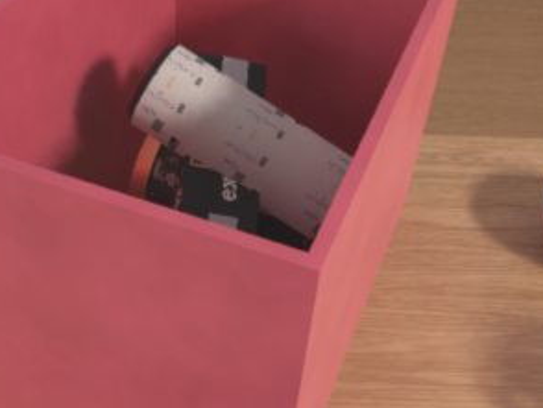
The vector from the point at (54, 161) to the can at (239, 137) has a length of 0.12 m.
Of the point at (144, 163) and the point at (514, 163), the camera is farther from the point at (514, 163).
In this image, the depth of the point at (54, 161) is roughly 0.50 m.
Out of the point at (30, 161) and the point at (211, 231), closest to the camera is the point at (211, 231).
